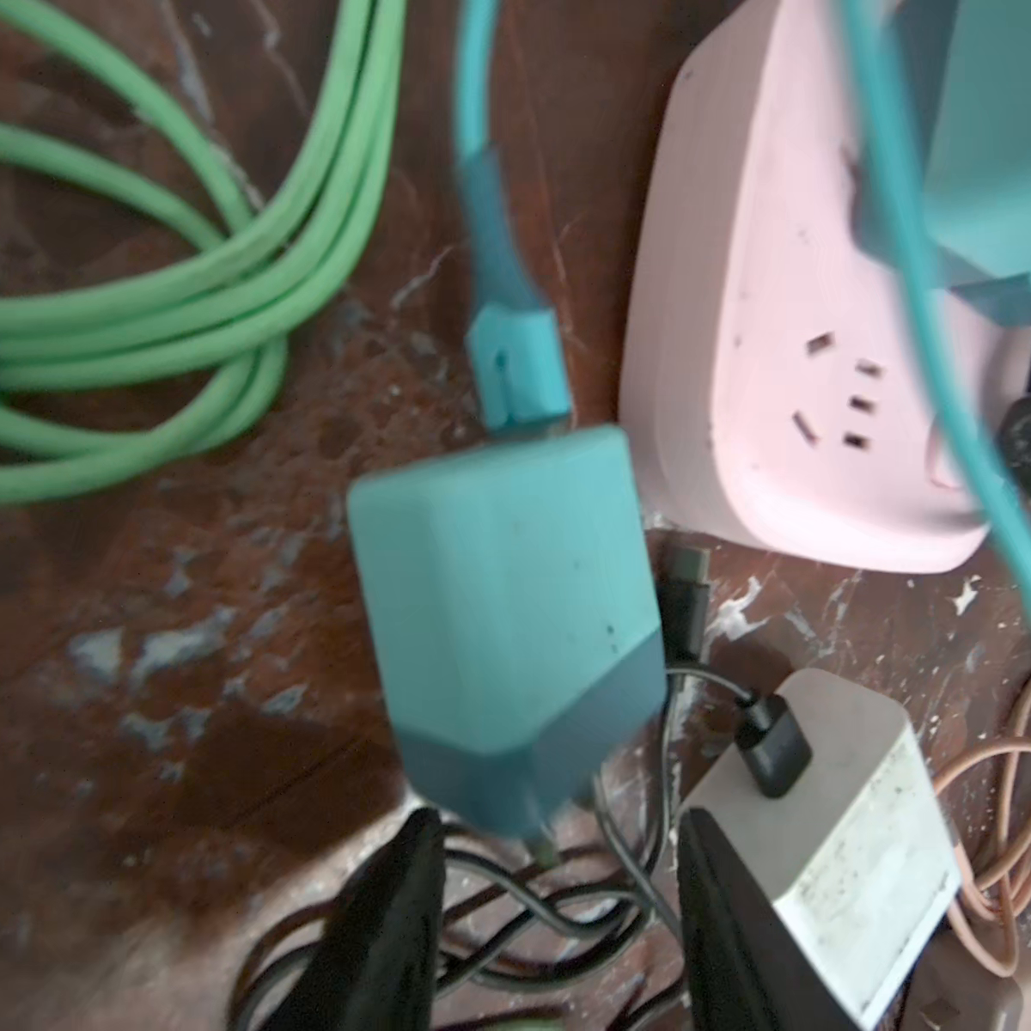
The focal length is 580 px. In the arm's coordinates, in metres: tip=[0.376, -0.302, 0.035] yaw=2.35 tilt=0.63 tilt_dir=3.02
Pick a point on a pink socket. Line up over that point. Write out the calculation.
Pink socket: at (796, 357)
Going straight down, the gripper lands at: (498, 779)
Error right in the image: about 0.039 m
Error up in the image: about 0.074 m
Image right, in the arm's axes = (cos(yaw), sin(yaw)) = (cos(2.35), sin(2.35)) = (-0.703, 0.711)
Image up, in the arm's axes = (-sin(yaw), cos(yaw)) = (-0.711, -0.703)
Move = error right * image right + error up * image up = 0.039 * (-0.703, 0.711) + 0.074 * (-0.711, -0.703) = (-0.080, -0.024) m
Goal = tip + move = (0.376, -0.302) + (-0.080, -0.024) = (0.296, -0.326) m
Distance to move = sqrt((-0.080)^2 + (-0.024)^2) = 0.084 m
Already lined up (within 0.02 m)? 0.084 >= 0.02, so no
